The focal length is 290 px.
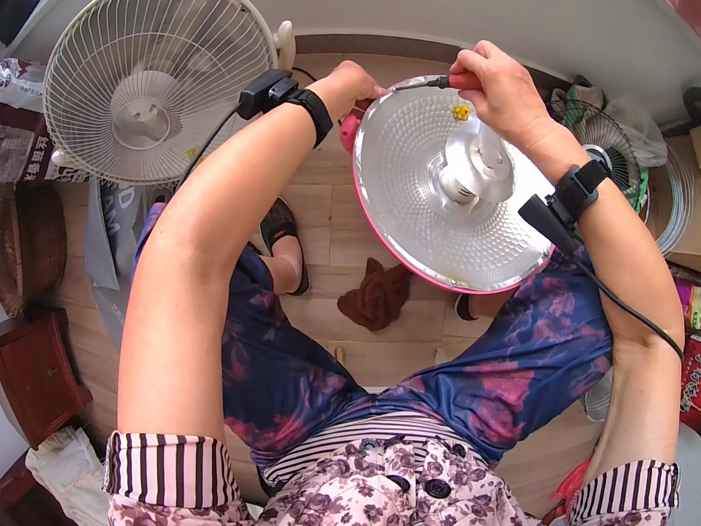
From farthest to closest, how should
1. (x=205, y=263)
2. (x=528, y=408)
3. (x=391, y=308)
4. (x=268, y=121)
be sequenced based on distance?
1. (x=391, y=308)
2. (x=528, y=408)
3. (x=268, y=121)
4. (x=205, y=263)

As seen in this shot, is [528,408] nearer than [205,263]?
No

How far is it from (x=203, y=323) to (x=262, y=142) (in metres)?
0.141

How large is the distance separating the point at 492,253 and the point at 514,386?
0.196 metres

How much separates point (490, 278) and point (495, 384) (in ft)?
0.479

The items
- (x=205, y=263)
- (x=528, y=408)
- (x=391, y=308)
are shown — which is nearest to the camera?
(x=205, y=263)

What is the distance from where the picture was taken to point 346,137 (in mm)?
372

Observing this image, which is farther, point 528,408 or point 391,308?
point 391,308

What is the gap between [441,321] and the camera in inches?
28.78

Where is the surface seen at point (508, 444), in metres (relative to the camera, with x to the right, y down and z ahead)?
(0.223, 0.263, 0.313)

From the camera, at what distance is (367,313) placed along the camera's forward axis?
26.78 inches

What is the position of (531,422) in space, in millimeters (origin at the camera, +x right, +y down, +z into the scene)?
(227, 204, 276)

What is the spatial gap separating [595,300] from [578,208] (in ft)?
0.355

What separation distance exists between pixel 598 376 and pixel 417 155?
1.326 feet

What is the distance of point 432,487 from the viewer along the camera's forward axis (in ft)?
0.626

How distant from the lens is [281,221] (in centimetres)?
65.0

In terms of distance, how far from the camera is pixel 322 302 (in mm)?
728

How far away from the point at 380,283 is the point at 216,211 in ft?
1.703

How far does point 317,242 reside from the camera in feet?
2.328

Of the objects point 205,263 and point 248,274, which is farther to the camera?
point 248,274

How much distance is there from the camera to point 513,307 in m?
0.362

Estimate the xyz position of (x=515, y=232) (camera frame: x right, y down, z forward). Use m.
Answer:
(0.259, -0.048, 0.404)

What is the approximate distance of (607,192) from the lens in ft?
0.561
